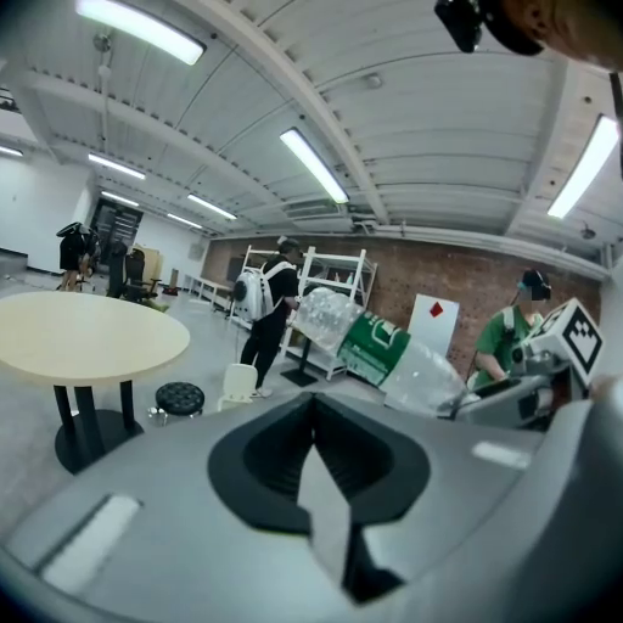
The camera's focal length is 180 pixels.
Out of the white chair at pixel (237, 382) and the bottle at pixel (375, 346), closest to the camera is the bottle.
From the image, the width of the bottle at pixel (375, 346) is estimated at 6.0 centimetres.
